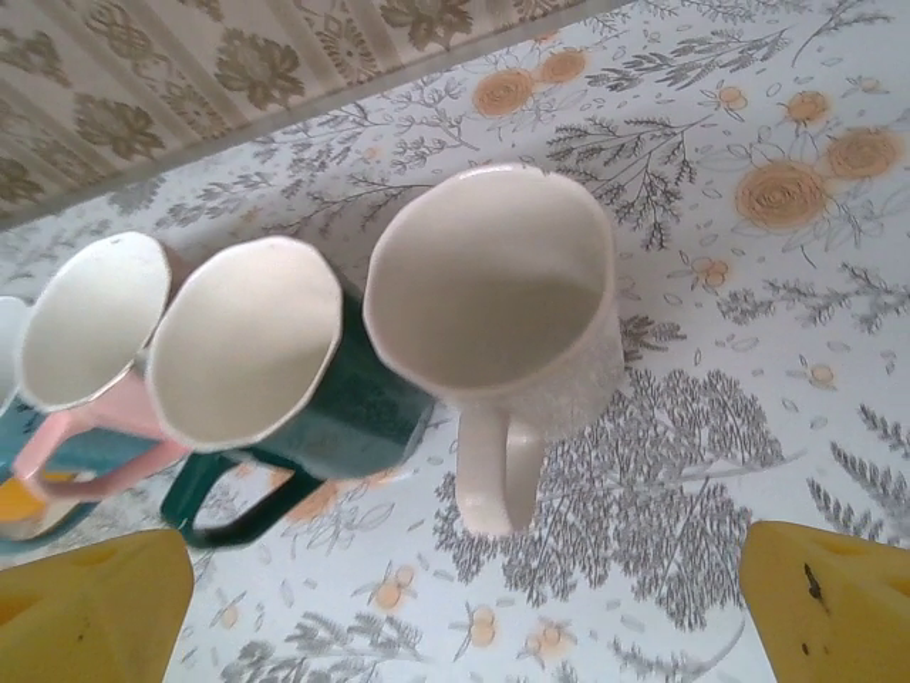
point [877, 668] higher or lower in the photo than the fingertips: Lower
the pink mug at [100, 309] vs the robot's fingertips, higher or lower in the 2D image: Higher
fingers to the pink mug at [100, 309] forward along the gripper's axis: 17.3 centimetres
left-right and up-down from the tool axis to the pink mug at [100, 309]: 16.9 centimetres left; 2.5 centimetres down
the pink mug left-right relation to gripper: Left
